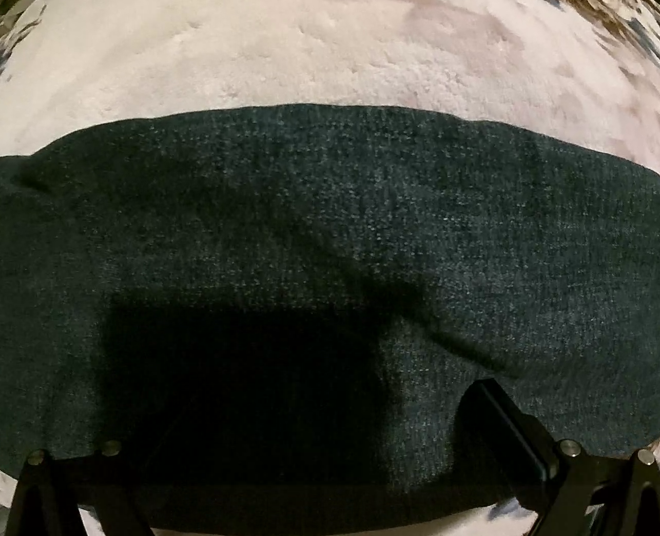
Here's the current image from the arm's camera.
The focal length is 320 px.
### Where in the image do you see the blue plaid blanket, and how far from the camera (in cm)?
Not in view

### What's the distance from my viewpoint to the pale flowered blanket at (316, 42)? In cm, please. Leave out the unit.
13.0

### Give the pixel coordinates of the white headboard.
Not visible

